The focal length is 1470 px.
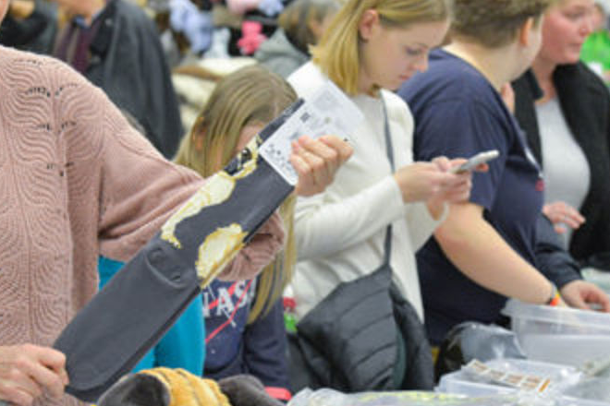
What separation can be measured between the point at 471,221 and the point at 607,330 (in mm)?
375

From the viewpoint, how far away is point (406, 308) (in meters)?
2.72

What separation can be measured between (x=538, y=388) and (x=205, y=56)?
3.84 m

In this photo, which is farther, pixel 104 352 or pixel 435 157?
pixel 435 157

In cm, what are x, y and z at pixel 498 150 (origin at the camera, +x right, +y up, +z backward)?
(39, 11, -297)

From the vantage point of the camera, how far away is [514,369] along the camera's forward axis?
8.79 feet

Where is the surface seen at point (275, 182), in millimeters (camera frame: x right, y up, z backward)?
(-33, 24, -1694)

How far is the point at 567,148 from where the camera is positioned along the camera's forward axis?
3.58 m

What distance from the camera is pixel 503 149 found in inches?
118

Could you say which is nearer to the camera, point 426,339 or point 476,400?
point 476,400

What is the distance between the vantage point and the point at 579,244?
12.4 feet

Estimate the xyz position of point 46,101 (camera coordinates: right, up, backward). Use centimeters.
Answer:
(-34, 13, -194)

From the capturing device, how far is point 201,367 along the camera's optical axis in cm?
216

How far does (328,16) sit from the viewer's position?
442 centimetres

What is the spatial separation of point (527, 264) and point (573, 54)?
2.53 ft

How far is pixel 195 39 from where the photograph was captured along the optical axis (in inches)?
235

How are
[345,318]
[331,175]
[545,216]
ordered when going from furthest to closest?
[545,216]
[345,318]
[331,175]

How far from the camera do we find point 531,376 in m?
2.52

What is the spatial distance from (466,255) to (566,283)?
46 centimetres

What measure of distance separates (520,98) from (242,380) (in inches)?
90.7

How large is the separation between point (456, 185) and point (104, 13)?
2825 mm

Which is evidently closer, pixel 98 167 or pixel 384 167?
pixel 98 167

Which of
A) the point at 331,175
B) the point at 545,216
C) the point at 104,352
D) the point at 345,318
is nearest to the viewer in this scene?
the point at 104,352
